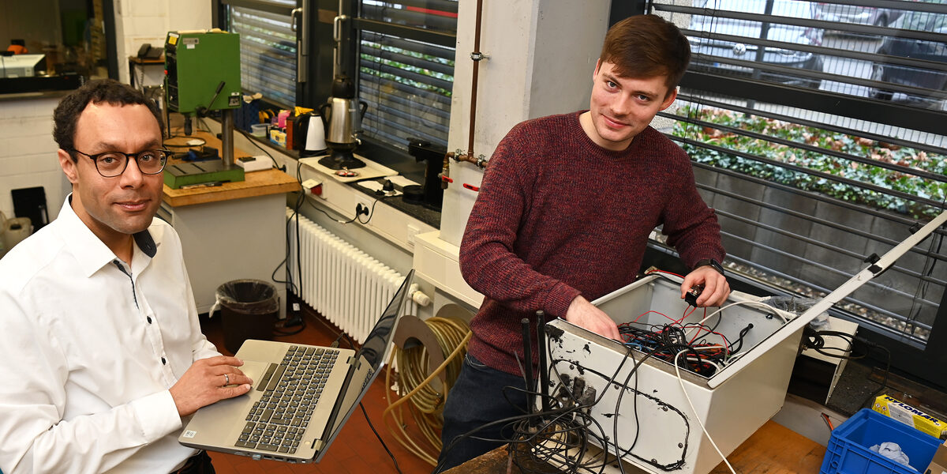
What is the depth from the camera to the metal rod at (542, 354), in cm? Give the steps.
Edges: (541, 310), (544, 410)
Actual span across the line of sight ≈ 18.4 cm
Span in pixels = √((544 − 541)² + (410 − 310)²) = 100 px
Focal length ≈ 720 px
Depth = focal length × actual span ÷ span in pixels = 720 × 18.4 ÷ 100 = 132.5 cm
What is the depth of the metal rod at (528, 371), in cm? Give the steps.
Edges: (525, 318), (532, 412)
Actual span across the line of sight ≈ 17.1 cm
Span in pixels = √((532 − 525)² + (412 − 318)²) = 94 px
Depth = focal length × actual span ÷ span in pixels = 720 × 17.1 ÷ 94 = 131.0 cm
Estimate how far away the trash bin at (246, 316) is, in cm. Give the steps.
Edges: (234, 280), (234, 354)
Actual span across the line of sight ≈ 34.6 cm
Span in pixels = 354 − 280 = 74 px
Depth = focal length × actual span ÷ span in pixels = 720 × 34.6 ÷ 74 = 336.6 cm
